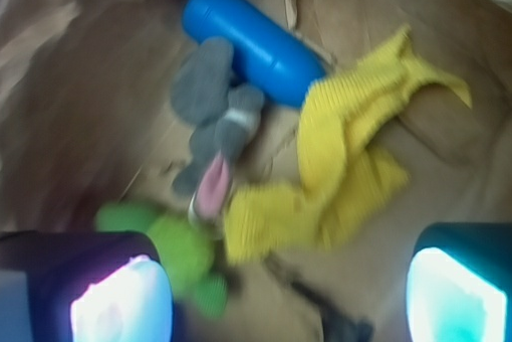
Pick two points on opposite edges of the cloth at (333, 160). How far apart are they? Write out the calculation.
Actual size: about 12.9 cm
Opposite edges: (235, 263), (427, 64)
Size in the image = sqrt((427 - 235)^2 + (263 - 64)^2) = 277 px
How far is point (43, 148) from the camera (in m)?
0.149
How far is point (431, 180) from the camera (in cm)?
17.6
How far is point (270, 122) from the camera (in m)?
0.186
